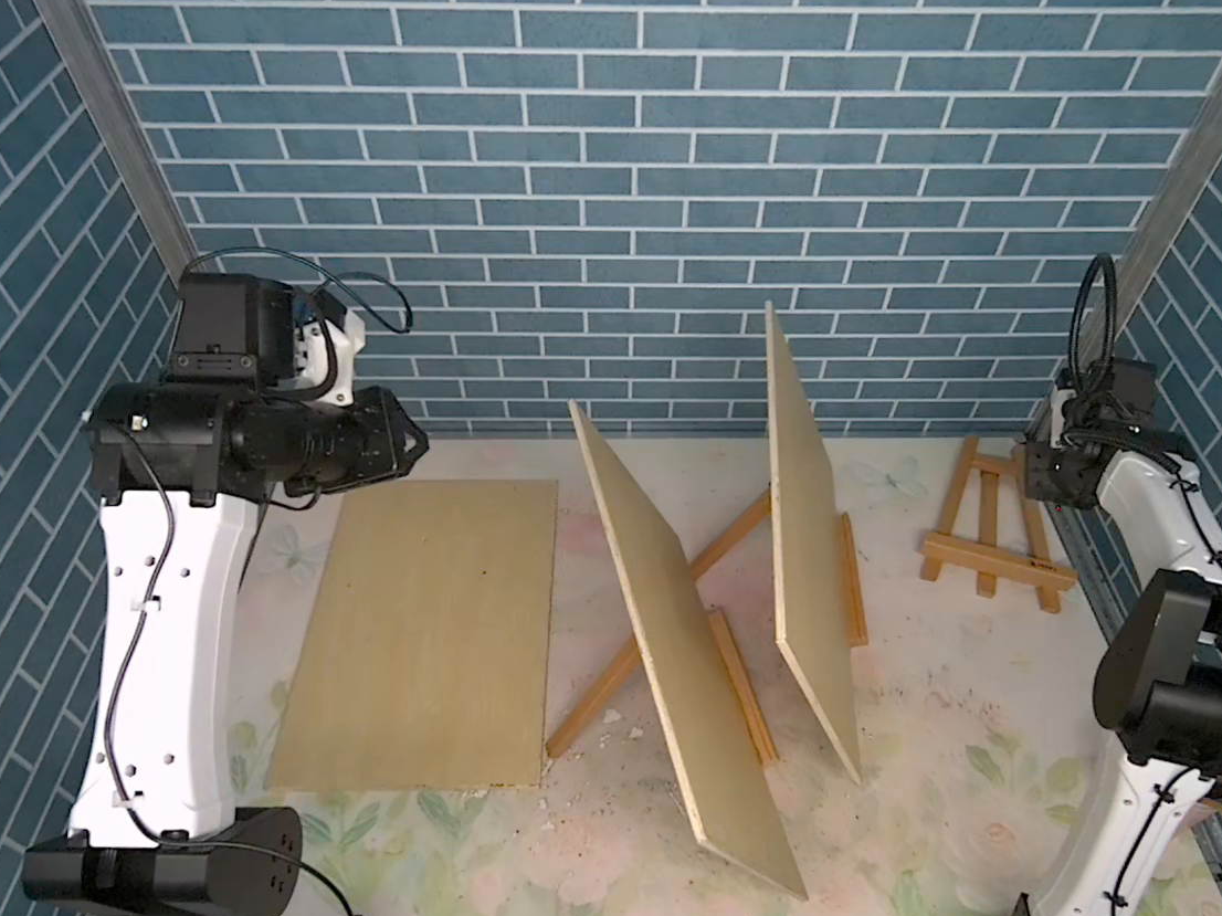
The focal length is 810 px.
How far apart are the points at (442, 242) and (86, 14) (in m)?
0.404
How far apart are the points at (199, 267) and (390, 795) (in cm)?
69.3
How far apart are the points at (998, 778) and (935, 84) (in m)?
0.758
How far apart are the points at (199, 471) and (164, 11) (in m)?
0.672
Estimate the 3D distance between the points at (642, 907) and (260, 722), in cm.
47.9
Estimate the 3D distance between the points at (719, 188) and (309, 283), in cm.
53.8
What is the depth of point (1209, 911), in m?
0.821
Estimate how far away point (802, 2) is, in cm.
80.7
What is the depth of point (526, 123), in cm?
90.3
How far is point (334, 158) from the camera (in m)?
0.920
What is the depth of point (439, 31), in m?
0.829
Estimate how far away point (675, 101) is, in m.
0.888
